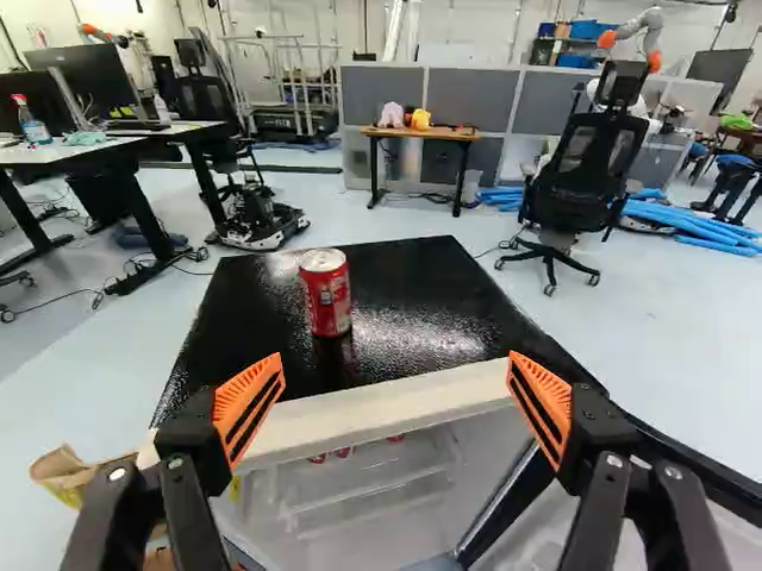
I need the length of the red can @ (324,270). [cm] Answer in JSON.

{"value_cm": 11.2}

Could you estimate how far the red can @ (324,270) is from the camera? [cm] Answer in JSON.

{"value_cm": 31.9}

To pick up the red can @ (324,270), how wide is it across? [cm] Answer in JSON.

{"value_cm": 5.2}

